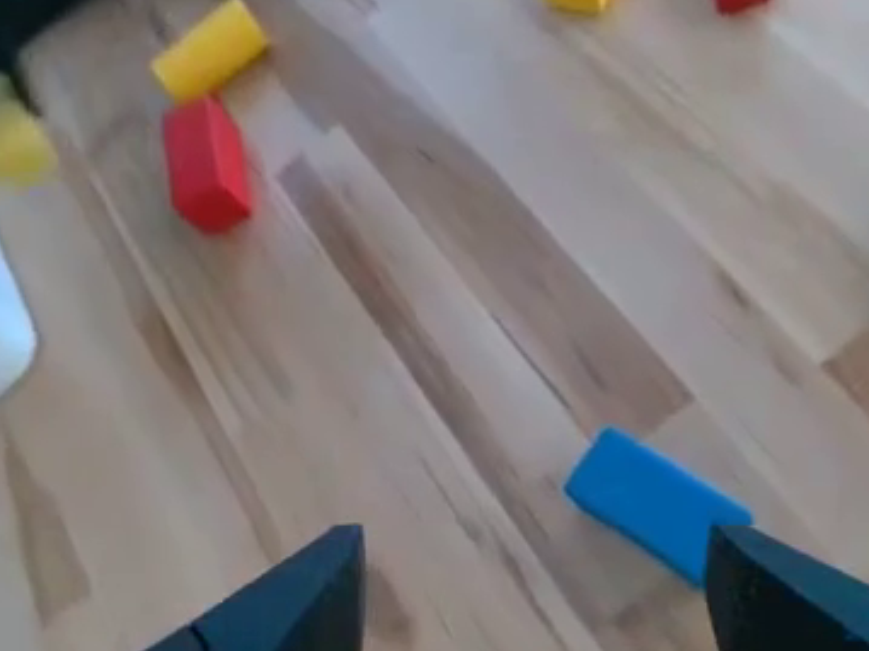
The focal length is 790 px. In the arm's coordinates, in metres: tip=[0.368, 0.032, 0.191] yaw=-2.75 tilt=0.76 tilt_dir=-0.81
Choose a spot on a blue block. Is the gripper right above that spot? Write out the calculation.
Blue block: pixel (654, 507)
Spot straight below the gripper: (674, 642)
Offset right in the picture ≈ 0.000 m
Offset up in the picture ≈ 0.044 m
Picture right, in the arm's axes = (cos(yaw), sin(yaw)) = (cos(-2.75), sin(-2.75)) = (-0.924, -0.382)
Picture up, in the arm's axes = (-sin(yaw), cos(yaw)) = (0.382, -0.924)
Move = offset right × picture right + offset up × picture up = 0.000 × (-0.924, -0.382) + 0.044 × (0.382, -0.924) = (0.017, -0.041) m
New position = tip + move = (0.368, 0.032) + (0.017, -0.041) = (0.385, -0.009) m
Length of the move = √(0.017² + (-0.041)²) = 0.044 m
Lined up (within 0.02 m)? 0.044 ≥ 0.02, so no
